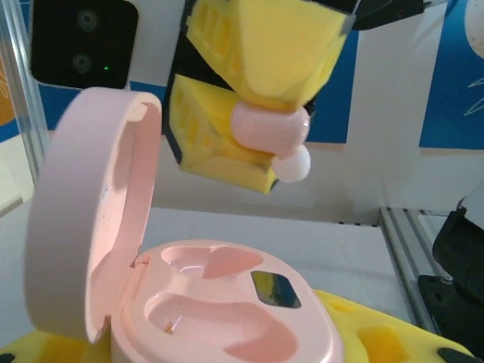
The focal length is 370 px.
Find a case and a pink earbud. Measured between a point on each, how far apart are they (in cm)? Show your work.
Case: at (228, 321), depth ≈ 7.5 cm
Pink earbud: at (269, 126), depth ≈ 9.3 cm
Gap across the image ≈ 4.4 cm
Depth gap = 9.3 - 7.5 = 1.8 cm
Total distance = √(gap across the image² + depth gap²) = √(4.4² + 1.8²) = 4.8 cm
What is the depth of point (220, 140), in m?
0.102
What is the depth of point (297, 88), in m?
0.092
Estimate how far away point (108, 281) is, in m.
0.083
